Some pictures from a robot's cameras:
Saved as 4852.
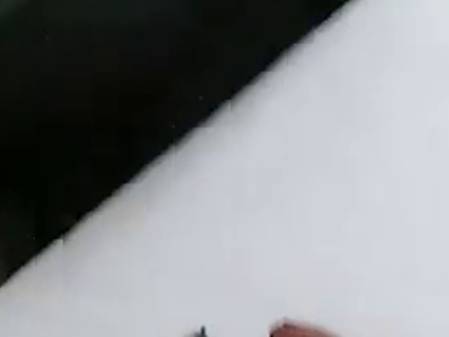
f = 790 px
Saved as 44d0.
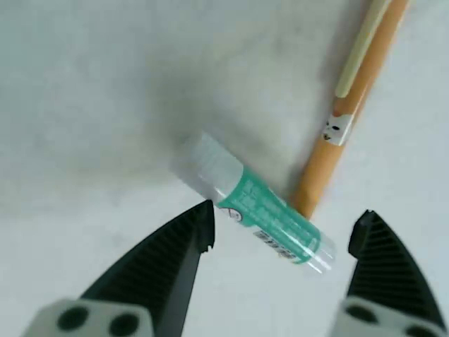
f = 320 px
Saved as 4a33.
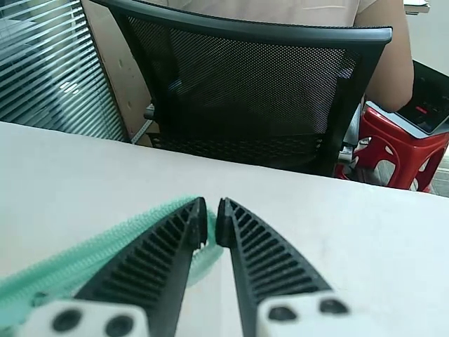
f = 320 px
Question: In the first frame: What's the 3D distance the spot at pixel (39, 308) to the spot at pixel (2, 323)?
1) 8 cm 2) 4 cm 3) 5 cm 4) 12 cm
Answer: 2

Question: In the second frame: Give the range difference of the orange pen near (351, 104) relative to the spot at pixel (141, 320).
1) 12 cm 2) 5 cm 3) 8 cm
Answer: 3

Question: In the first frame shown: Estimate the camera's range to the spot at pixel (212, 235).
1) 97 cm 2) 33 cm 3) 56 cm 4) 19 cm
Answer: 3

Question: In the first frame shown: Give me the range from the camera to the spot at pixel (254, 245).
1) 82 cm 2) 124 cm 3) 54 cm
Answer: 3

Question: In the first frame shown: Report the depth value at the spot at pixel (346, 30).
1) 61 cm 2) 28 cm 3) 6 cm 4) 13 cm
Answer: 1

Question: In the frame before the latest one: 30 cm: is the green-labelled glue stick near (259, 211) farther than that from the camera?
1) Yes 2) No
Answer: 2

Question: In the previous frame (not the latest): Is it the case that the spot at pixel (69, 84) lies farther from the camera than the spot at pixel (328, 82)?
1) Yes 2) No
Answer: 2

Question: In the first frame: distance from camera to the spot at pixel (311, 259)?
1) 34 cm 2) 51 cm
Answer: 2

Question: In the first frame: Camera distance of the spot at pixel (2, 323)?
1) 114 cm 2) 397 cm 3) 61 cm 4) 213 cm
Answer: 3

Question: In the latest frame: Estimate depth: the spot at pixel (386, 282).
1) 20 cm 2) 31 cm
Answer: 2

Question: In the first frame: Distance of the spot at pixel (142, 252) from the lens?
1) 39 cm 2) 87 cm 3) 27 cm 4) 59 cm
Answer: 4

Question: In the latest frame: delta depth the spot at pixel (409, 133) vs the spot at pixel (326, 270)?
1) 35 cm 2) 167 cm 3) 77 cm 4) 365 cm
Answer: 3

